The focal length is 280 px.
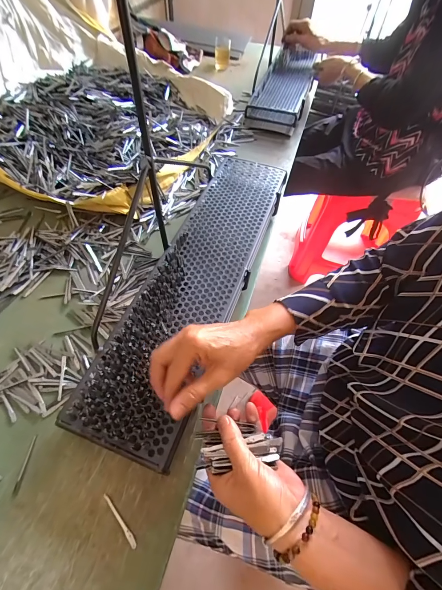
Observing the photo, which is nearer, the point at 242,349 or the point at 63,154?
the point at 242,349

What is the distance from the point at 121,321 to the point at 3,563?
0.295 m

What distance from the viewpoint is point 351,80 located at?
82.1cm

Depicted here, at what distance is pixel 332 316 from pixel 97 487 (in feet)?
1.194

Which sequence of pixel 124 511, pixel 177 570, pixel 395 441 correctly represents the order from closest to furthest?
pixel 395 441 → pixel 124 511 → pixel 177 570

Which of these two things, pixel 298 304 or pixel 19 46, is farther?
pixel 19 46

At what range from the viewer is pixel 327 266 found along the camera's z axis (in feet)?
3.838

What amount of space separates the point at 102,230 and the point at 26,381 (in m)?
0.324

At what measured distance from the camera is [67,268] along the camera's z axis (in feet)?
1.790

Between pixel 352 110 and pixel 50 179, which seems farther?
pixel 352 110

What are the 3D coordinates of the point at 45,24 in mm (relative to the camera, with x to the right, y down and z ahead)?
(-574, -881, 919)

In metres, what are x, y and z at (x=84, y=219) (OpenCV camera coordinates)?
(-0.302, -0.167, 0.622)

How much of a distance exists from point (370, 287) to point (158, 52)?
132.8cm

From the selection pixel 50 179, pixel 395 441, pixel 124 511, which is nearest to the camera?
pixel 395 441

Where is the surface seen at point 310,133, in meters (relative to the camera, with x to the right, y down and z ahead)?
(0.327, -0.592, 1.032)

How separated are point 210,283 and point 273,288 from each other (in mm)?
861

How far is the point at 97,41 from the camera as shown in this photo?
97.7 centimetres

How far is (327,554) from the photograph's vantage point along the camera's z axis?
0.237 meters

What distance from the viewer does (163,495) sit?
352mm

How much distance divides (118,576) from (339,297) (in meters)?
0.400

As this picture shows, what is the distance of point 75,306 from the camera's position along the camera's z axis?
499 millimetres

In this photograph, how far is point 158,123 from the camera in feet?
2.523

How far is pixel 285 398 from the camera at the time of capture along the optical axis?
1.597 feet
